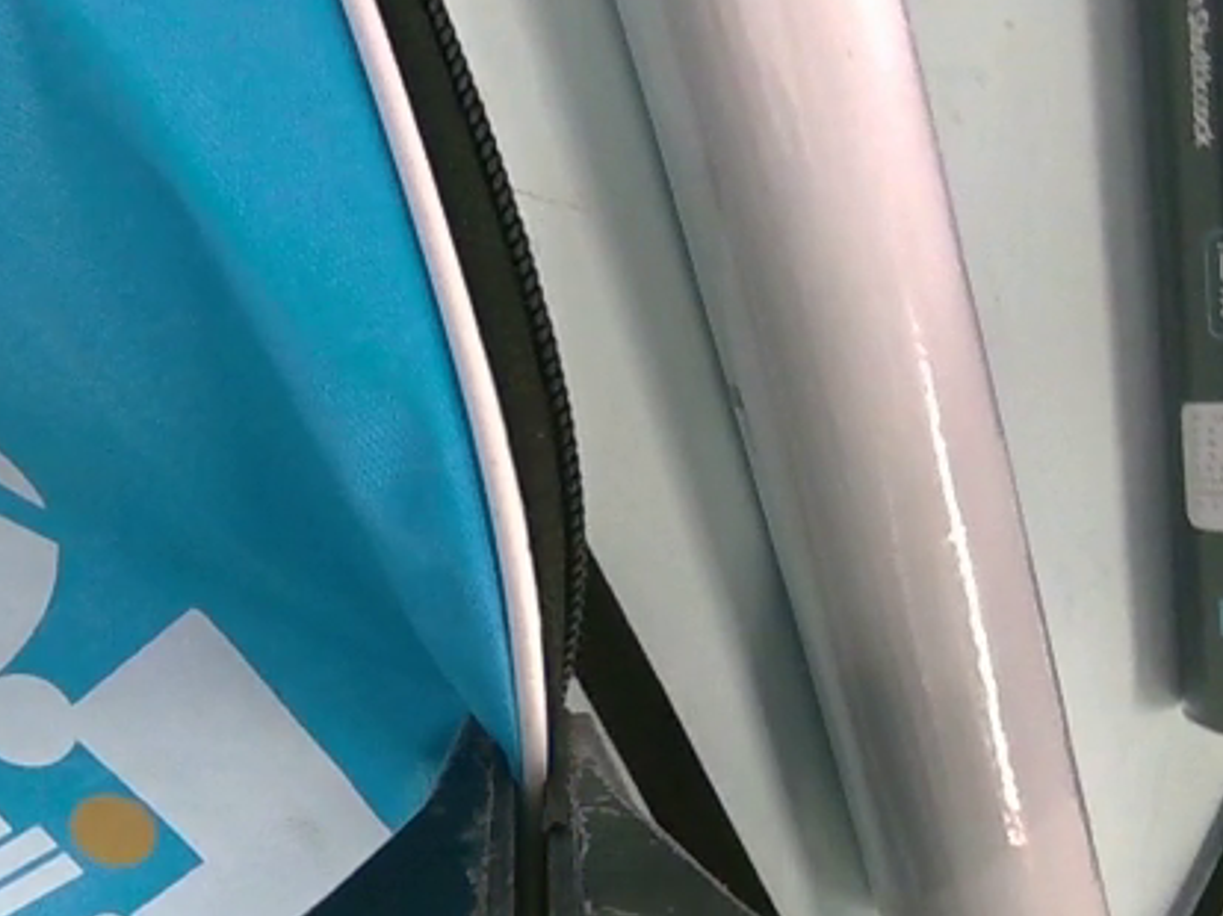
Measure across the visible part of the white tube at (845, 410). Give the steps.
Actual size ≈ 6.2 cm
Endpoints: (746, 439), (987, 369)
Size in pixels = √((987 - 746)² + (439 - 369)²) = 251 px
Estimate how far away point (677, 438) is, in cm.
31.1
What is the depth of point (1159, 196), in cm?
38.3
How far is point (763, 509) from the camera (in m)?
0.327
